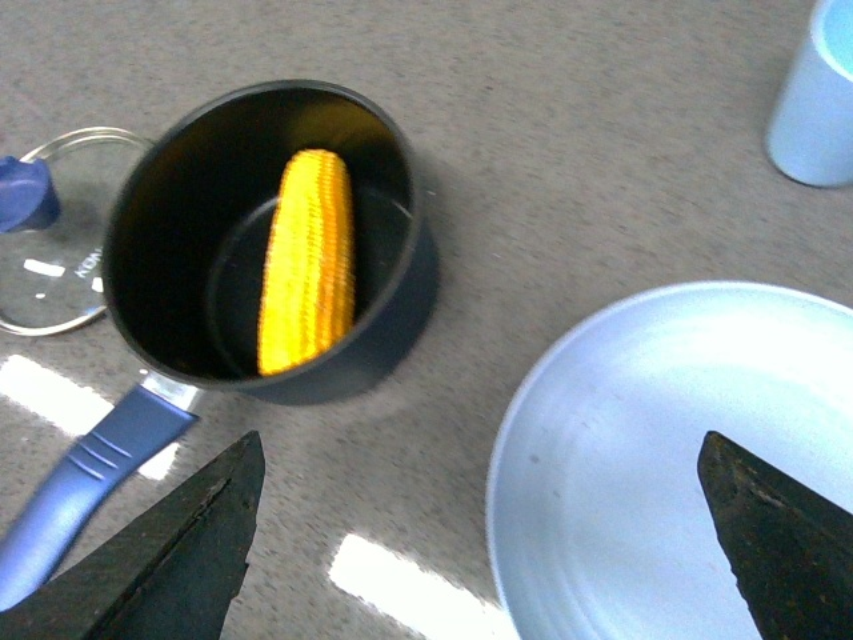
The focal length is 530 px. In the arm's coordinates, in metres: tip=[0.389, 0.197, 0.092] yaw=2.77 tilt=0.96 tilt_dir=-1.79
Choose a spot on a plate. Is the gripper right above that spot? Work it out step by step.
Plate: pixel (605, 552)
Going straight down, the gripper lands at: (515, 516)
Error right in the picture ≈ 0.041 m
Error up in the picture ≈ -0.016 m
Picture right, in the arm's axes = (cos(yaw), sin(yaw)) = (cos(2.77), sin(2.77)) = (-0.932, 0.363)
Picture up, in the arm's axes = (-sin(yaw), cos(yaw)) = (-0.363, -0.932)
Move = error right × picture right + error up × picture up = 0.041 × (-0.932, 0.363) + (-0.016) × (-0.363, -0.932) = (-0.032, 0.030) m
New position = tip + move = (0.389, 0.197) + (-0.032, 0.030) = (0.357, 0.227) m
Length of the move = √((-0.032)² + 0.030²) = 0.044 m
Lined up (within 0.02 m)? 0.044 ≥ 0.02, so no
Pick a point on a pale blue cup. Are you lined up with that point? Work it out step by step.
Pale blue cup: pixel (809, 132)
Going straight down, the gripper lands at: (515, 516)
Error right in the picture ≈ 0.160 m
Error up in the picture ≈ 0.181 m
Picture right, in the arm's axes = (cos(yaw), sin(yaw)) = (cos(2.77), sin(2.77)) = (-0.932, 0.363)
Picture up, in the arm's axes = (-sin(yaw), cos(yaw)) = (-0.363, -0.932)
Move = error right × picture right + error up × picture up = 0.160 × (-0.932, 0.363) + 0.181 × (-0.363, -0.932) = (-0.215, -0.111) m
New position = tip + move = (0.389, 0.197) + (-0.215, -0.111) = (0.174, 0.086) m
Length of the move = √((-0.215)² + (-0.111)²) = 0.242 m
Lined up (within 0.02 m)? 0.242 ≥ 0.02, so no
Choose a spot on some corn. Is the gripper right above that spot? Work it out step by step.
Corn: pixel (309, 280)
Going straight down, the gripper lands at: (515, 516)
Error right in the picture ≈ -0.103 m
Error up in the picture ≈ 0.118 m
Picture right, in the arm's axes = (cos(yaw), sin(yaw)) = (cos(2.77), sin(2.77)) = (-0.932, 0.363)
Picture up, in the arm's axes = (-sin(yaw), cos(yaw)) = (-0.363, -0.932)
Move = error right × picture right + error up × picture up = -0.103 × (-0.932, 0.363) + 0.118 × (-0.363, -0.932) = (0.053, -0.147) m
New position = tip + move = (0.389, 0.197) + (0.053, -0.147) = (0.442, 0.050) m
Length of the move = √(0.053² + (-0.147)²) = 0.156 m
Lined up (within 0.02 m)? 0.156 ≥ 0.02, so no
